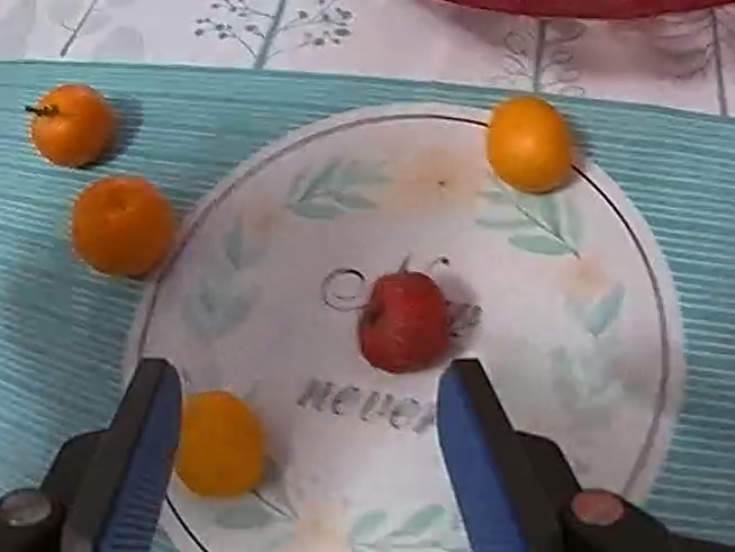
Question: So how far away from us is the white printed circle at (346, 545) in this picture? Measure in m. Digits only.
Answer: 0.205

Question: Set the gripper width for the little red fruit at (402, 333): how wide is it? Measure in m. Digits only.
Answer: 0.028

Question: Work out how far the little red fruit at (402, 333) is from the camera's viewpoint. Measure in m. Digits only.
Answer: 0.211

